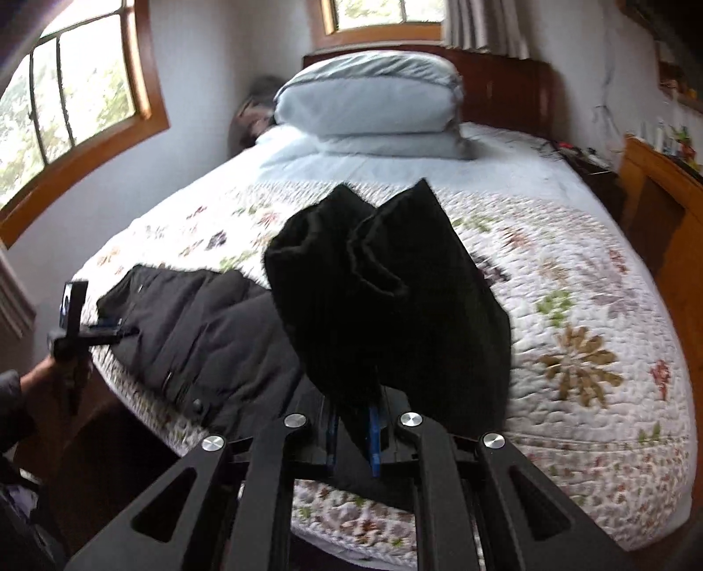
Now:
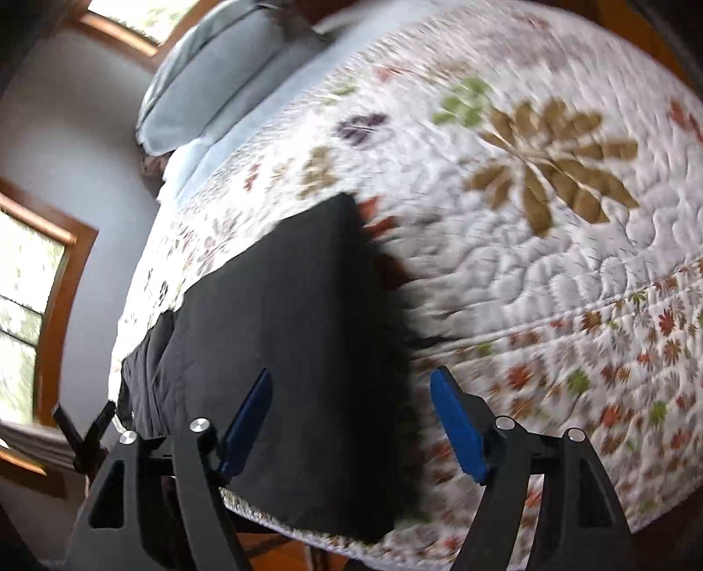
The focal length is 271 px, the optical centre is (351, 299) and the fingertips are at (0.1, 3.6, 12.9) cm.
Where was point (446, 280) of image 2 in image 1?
[513, 401]
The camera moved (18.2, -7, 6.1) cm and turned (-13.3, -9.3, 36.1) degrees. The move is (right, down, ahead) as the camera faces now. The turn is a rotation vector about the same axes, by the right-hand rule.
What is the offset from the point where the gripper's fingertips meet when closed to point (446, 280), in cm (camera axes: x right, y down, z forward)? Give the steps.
Match in image 1: (513, 401)
Lens distortion: too large to triangulate
Estimated depth: about 16.7 cm
Right of the camera: about 6.1 cm
Down from the camera: about -1.2 cm
Offset = (right, down, depth) - fingertips = (6.1, -1.2, 16.7) - (0.1, 3.6, 12.9) = (6.0, -4.8, 3.8) cm
Would the fingertips close on that exact spot? no
